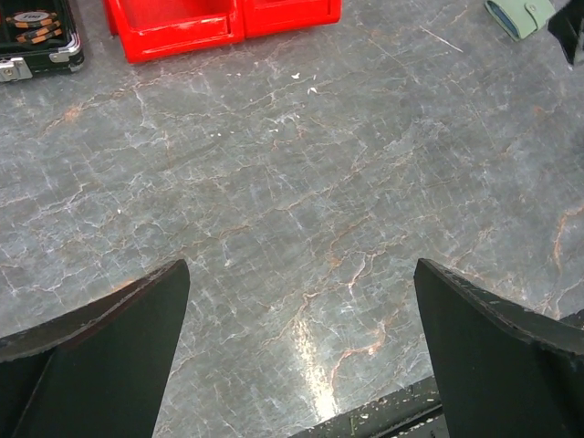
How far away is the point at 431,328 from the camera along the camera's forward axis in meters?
0.129

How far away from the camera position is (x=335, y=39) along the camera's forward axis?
479mm

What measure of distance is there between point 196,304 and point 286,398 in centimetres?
11.5

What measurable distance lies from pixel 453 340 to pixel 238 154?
324 mm

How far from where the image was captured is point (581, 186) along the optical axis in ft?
1.705

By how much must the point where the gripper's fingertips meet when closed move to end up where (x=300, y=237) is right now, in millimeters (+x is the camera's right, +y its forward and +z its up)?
(5, 244, 0)

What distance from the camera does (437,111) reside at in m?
0.489

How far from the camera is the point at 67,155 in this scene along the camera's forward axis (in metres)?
0.359

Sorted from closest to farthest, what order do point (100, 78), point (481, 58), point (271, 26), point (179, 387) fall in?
1. point (179, 387)
2. point (100, 78)
3. point (271, 26)
4. point (481, 58)

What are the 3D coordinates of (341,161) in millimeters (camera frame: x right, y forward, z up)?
(55, 431, 62)

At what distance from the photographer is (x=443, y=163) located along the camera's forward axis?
46.8 centimetres

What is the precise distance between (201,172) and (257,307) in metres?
0.139

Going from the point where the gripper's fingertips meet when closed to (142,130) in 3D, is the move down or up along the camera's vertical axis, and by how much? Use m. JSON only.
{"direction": "up", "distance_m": 0.104}

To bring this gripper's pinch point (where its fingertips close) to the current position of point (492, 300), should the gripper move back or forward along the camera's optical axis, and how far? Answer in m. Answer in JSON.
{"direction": "back", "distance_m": 0.050}

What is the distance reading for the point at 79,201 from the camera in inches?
13.80

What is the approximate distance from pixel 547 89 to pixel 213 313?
0.558 meters

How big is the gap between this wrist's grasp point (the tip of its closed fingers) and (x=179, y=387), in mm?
236

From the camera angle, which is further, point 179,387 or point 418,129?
point 418,129

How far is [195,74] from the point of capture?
1.364ft

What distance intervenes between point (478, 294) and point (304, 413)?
0.952ft

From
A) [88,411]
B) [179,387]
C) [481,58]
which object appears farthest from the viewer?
[481,58]

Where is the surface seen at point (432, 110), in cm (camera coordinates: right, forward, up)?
(17.7, 48.7, 13.5)

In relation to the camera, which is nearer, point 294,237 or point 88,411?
point 88,411

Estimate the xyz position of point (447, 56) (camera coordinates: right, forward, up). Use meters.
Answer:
(0.210, 0.523, 0.219)

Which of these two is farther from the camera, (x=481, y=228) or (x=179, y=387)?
(x=481, y=228)

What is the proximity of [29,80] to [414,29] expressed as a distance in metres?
0.450

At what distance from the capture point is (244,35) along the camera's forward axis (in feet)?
1.348
